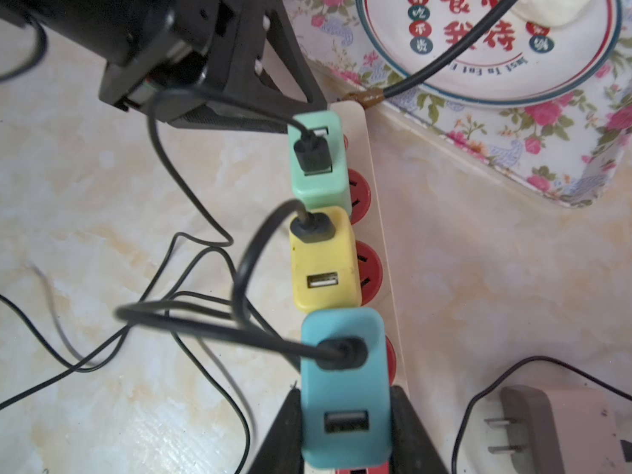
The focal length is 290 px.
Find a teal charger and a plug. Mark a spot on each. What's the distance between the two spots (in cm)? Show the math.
Teal charger: at (344, 398), depth ≈ 8.3 cm
Plug: at (566, 453), depth ≈ 13.9 cm
Difference in the image plane ≈ 12.0 cm
Depth difference = 13.9 - 8.3 = 5.6 cm
Distance = sqrt(difference in the image plane^2 + depth difference^2) = sqrt(12.0^2 + 5.6^2) = 13.2 cm
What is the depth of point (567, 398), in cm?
14.7
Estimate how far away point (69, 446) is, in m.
0.172
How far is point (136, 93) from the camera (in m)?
0.138
